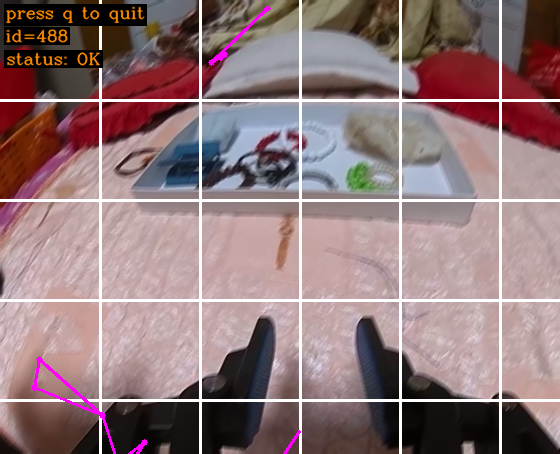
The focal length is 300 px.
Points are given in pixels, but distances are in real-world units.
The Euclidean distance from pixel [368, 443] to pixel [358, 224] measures 18 centimeters.
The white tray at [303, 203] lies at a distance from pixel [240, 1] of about 108 centimeters.
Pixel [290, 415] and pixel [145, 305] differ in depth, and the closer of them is pixel [290, 415].
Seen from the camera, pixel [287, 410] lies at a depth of 14 centimeters.
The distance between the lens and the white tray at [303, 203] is 26 centimeters.
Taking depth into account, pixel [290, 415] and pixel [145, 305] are 14 centimeters apart.
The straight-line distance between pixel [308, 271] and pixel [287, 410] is 10 centimeters.
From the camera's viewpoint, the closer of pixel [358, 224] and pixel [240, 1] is pixel [358, 224].
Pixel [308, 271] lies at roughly 22 centimeters from the camera.
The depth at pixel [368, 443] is 12 centimeters.
